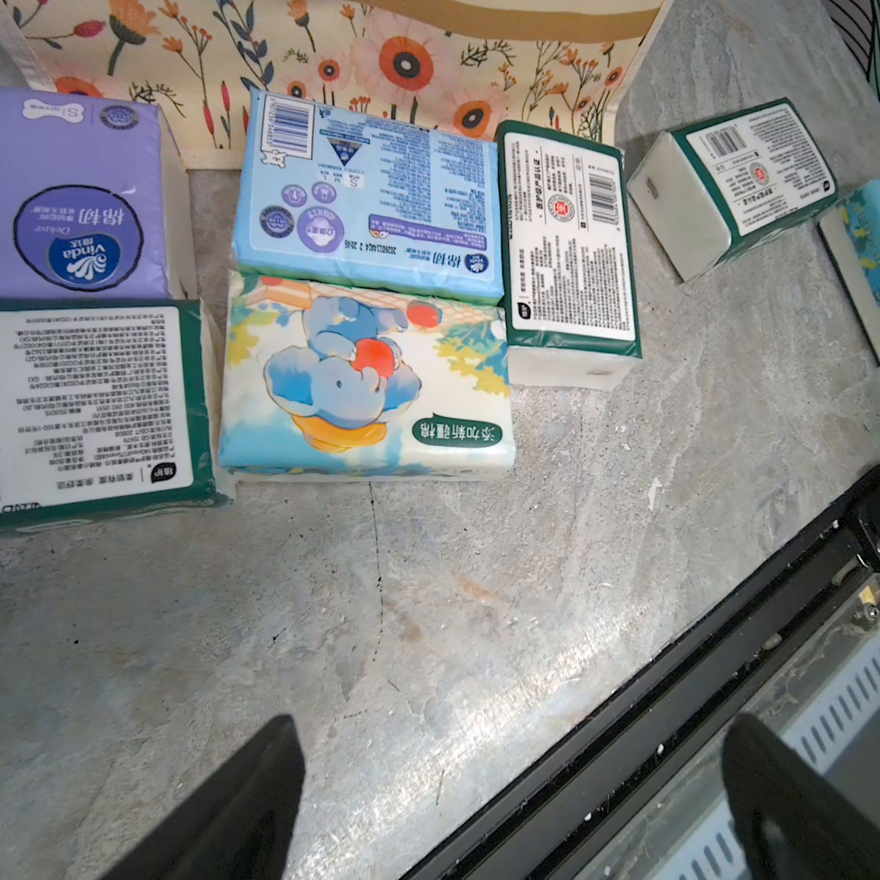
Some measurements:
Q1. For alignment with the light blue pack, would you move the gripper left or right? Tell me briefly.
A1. Easy: left.

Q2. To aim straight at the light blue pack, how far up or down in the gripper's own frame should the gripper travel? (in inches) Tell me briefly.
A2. Roughly 3.2 inches up.

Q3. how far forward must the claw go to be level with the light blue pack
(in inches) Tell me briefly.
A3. About 9.0 inches, forward only.

